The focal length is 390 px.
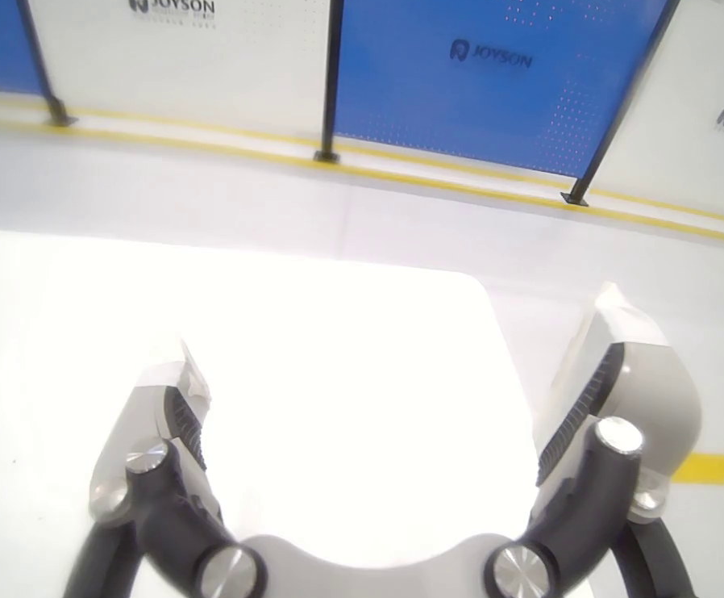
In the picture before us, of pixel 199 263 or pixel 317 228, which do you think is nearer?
pixel 199 263

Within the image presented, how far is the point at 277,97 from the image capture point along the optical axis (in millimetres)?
1929

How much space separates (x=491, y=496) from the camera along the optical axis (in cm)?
27.2

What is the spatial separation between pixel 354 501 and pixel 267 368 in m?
0.136

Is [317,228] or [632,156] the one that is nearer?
[317,228]

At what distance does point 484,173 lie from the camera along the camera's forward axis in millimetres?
2094

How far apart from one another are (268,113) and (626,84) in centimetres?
173.5

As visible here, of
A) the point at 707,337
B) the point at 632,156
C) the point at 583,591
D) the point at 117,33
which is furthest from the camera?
the point at 632,156

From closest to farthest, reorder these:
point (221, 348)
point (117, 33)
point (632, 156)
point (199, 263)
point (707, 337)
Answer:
point (221, 348) → point (199, 263) → point (707, 337) → point (117, 33) → point (632, 156)

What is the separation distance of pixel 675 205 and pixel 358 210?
1.849 meters

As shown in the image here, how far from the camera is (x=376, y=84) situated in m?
1.869

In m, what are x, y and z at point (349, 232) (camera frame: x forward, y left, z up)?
(1.658, 0.046, 0.282)

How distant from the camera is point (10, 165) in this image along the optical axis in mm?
1739

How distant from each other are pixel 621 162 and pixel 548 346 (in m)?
1.318

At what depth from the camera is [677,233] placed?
6.620 feet

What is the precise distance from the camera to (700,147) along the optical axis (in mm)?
1846

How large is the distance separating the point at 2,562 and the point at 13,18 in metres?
2.496

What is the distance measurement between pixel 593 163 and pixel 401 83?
3.578 ft

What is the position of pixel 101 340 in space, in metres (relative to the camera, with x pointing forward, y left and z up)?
(0.347, 0.226, -0.036)

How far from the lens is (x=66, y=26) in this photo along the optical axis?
1.778 m

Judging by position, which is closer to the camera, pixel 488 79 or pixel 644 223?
pixel 488 79

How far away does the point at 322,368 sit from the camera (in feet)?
1.140

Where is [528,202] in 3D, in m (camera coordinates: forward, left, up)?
(2.050, -0.907, 0.527)
